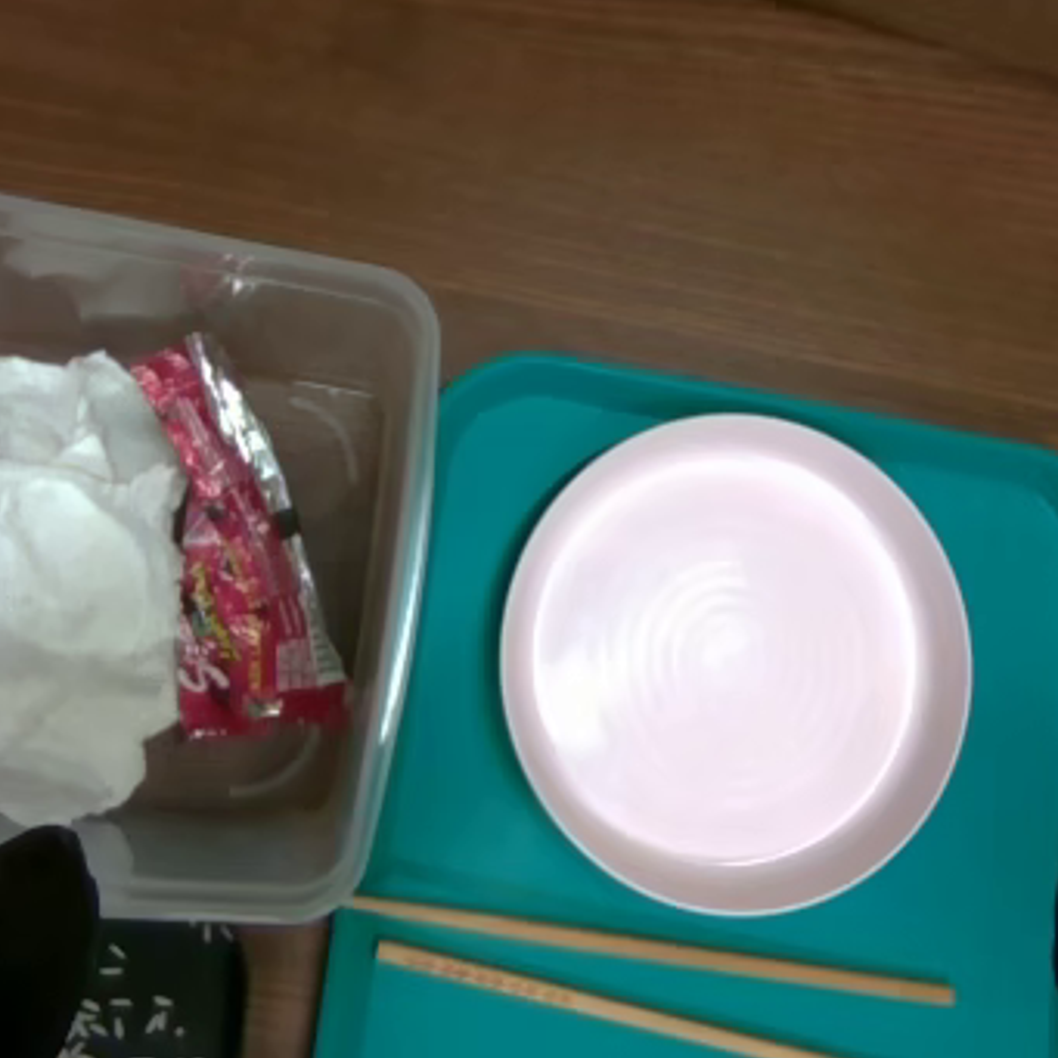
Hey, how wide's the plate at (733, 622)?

About 18.8 cm.

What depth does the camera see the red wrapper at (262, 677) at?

About 35.1 cm.

